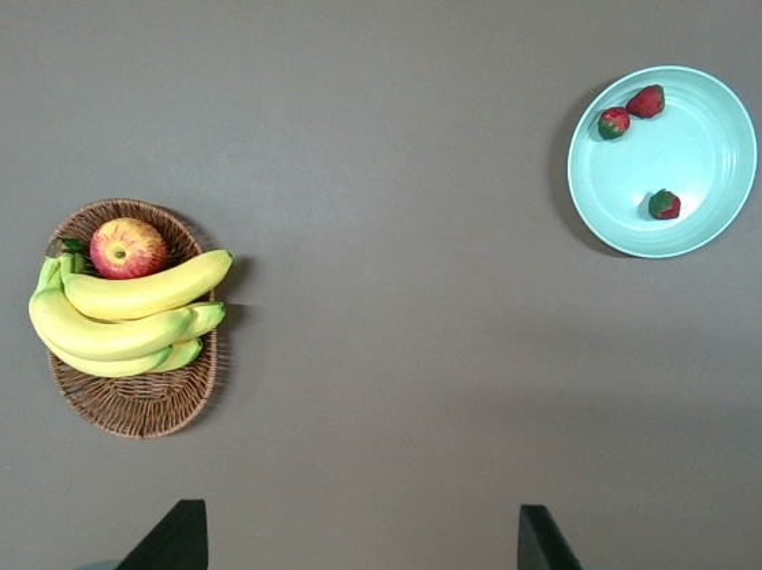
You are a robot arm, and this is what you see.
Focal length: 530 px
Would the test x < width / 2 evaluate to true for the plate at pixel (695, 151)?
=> no
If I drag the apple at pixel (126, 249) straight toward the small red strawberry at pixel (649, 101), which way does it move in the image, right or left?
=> right
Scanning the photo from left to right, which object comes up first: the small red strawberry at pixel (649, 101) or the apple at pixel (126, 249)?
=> the apple
